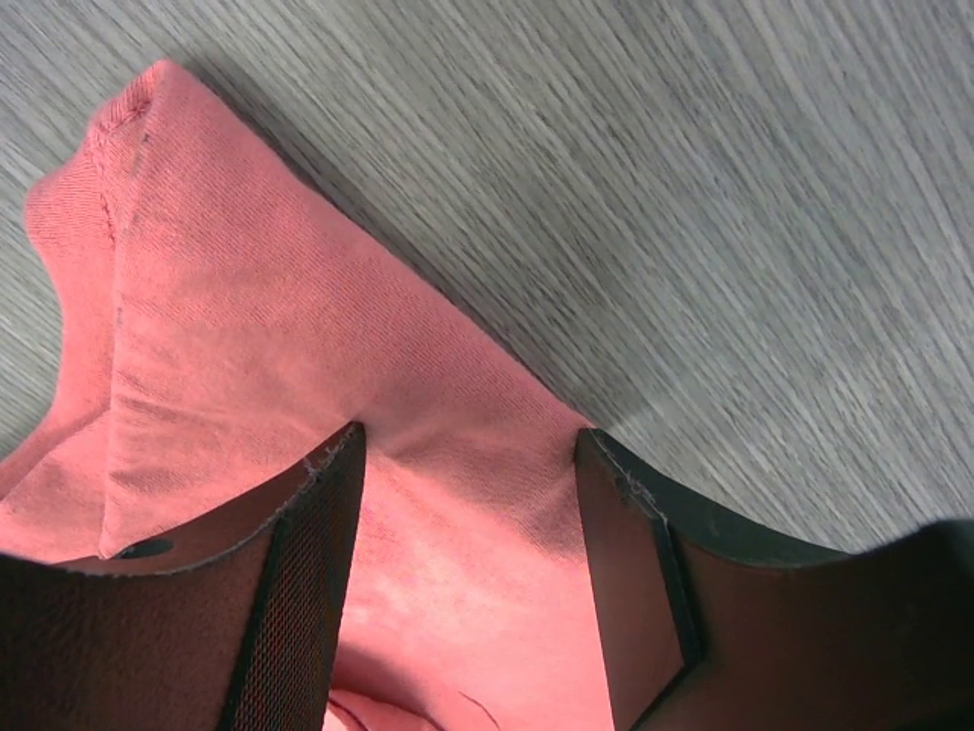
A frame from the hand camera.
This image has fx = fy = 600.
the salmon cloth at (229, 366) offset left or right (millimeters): 59 left
